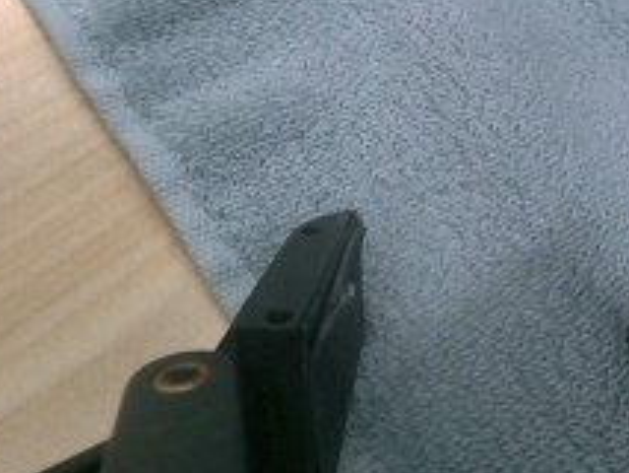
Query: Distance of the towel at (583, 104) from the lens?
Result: It's about 123 millimetres away.
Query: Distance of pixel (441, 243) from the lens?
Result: It's about 104 millimetres away.
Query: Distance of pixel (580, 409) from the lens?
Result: It's about 90 millimetres away.
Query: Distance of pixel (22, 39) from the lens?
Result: It's about 146 millimetres away.
